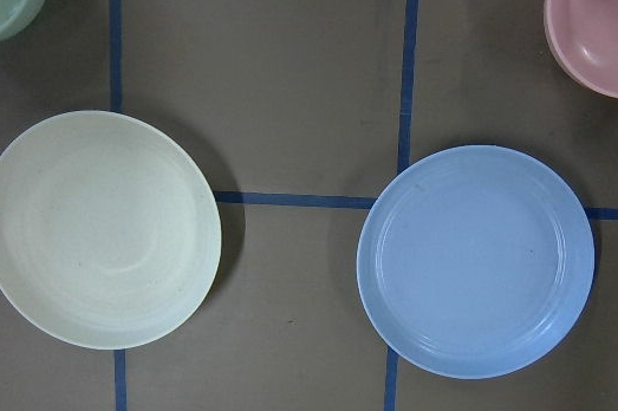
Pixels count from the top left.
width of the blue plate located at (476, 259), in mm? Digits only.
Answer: 200
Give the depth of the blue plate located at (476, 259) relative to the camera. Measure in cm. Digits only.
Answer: 48.4
